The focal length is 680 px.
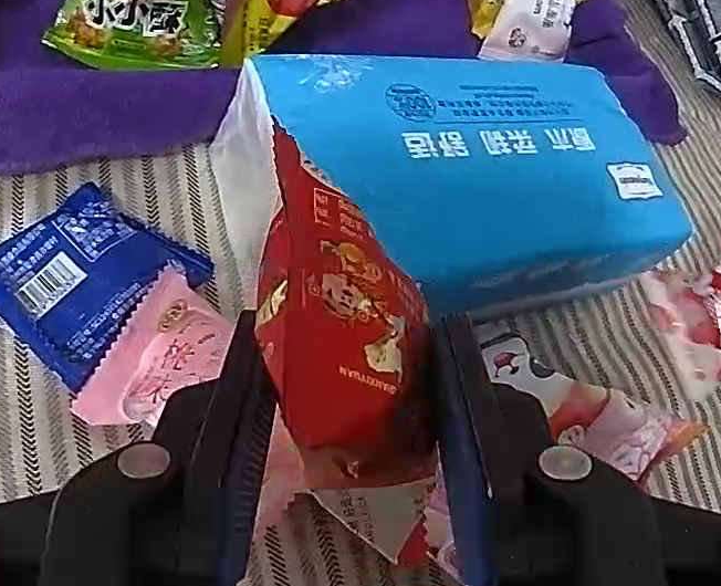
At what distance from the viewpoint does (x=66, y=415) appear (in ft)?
0.608

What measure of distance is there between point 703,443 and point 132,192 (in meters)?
0.251

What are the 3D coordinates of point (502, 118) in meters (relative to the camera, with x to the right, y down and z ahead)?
(0.048, -0.057, 0.218)

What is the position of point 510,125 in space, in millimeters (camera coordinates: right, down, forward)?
(50, -55, 218)

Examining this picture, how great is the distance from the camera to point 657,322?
286 millimetres

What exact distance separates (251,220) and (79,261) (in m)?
0.055

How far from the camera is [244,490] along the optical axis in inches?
3.29

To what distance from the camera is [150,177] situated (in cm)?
23.0

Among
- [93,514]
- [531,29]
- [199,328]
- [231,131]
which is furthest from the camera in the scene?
[531,29]

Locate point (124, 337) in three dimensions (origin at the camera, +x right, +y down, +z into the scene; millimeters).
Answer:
(-67, 14, 187)

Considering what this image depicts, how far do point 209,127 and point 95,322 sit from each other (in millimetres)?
83

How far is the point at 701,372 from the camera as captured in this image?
275 mm

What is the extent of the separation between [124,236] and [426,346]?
0.401ft

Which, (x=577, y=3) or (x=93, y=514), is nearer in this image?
(x=93, y=514)

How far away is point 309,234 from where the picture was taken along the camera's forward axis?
0.105 metres

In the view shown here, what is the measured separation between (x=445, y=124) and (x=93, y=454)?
0.146 m

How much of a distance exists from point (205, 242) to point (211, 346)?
2.13 inches

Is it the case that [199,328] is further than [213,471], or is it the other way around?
[199,328]

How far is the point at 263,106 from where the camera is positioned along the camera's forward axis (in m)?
0.191

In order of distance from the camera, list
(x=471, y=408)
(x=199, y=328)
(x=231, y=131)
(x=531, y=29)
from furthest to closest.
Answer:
(x=531, y=29) > (x=231, y=131) > (x=199, y=328) > (x=471, y=408)

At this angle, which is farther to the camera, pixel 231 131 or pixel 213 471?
pixel 231 131

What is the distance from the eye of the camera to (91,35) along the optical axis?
23.0 cm

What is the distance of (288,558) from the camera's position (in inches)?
7.45
